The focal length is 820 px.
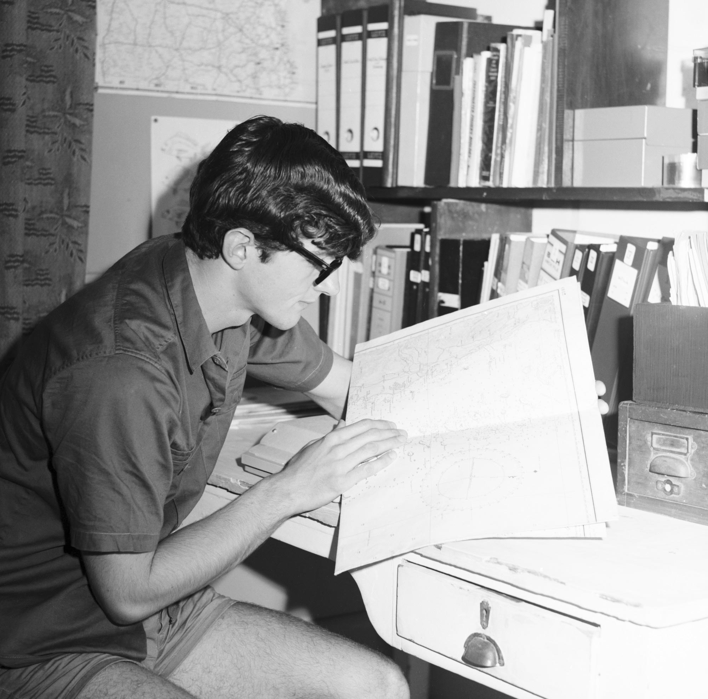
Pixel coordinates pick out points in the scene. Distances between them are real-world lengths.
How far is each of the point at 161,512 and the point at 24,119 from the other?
3.42 feet

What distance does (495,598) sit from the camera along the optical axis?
96 centimetres

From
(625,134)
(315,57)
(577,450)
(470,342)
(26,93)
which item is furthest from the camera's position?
(315,57)

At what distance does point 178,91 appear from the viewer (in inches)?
75.6

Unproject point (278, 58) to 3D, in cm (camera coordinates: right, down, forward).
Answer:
(-18, -71, 201)

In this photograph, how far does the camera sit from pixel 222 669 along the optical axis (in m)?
1.20

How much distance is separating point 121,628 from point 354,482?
37cm

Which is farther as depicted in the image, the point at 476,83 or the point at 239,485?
the point at 476,83

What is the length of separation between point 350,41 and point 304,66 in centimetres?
21

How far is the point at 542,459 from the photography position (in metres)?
0.98

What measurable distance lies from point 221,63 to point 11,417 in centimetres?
119

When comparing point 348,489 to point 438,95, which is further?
point 438,95

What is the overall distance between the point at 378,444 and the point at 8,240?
3.28ft

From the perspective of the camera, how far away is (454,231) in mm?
1703

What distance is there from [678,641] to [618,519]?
0.78 ft

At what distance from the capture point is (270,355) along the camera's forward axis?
141 cm

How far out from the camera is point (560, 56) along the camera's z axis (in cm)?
151

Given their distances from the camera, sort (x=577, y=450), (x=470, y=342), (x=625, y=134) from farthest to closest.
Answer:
(x=625, y=134) → (x=470, y=342) → (x=577, y=450)

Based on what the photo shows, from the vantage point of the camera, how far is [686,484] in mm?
1099

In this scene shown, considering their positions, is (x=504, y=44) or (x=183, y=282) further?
(x=504, y=44)

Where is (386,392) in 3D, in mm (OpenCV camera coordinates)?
(48, 64, 1216)

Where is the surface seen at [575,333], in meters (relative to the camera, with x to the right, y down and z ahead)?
(0.29, -0.02, 1.08)

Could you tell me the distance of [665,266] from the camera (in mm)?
1317
